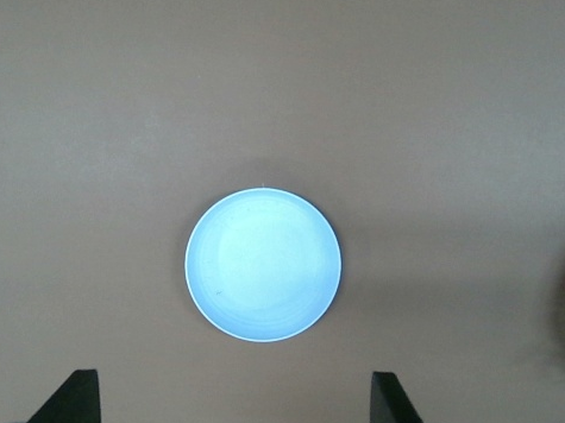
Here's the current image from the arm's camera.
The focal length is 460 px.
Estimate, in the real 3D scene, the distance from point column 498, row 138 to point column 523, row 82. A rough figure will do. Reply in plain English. The distance is about 8 centimetres.
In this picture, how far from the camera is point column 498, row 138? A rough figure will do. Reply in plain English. 62 centimetres or so.
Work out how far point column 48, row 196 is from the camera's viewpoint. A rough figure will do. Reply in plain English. I'd estimate 60 centimetres.
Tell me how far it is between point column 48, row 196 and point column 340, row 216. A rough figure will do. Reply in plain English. About 39 centimetres, straight-line.
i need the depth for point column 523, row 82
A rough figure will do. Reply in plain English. It's roughly 61 centimetres from the lens.
